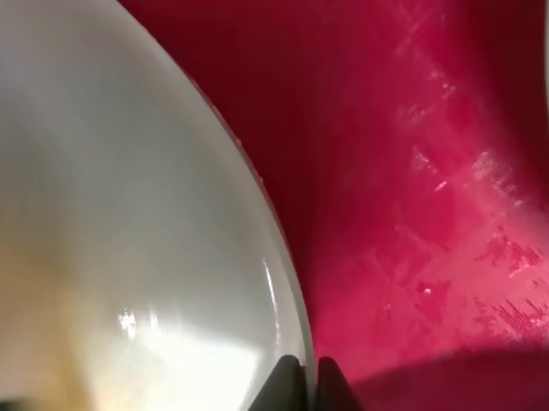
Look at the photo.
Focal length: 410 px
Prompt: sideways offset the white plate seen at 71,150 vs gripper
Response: Left by 0.057 metres.

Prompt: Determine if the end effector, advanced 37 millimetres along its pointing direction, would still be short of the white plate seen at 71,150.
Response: No.

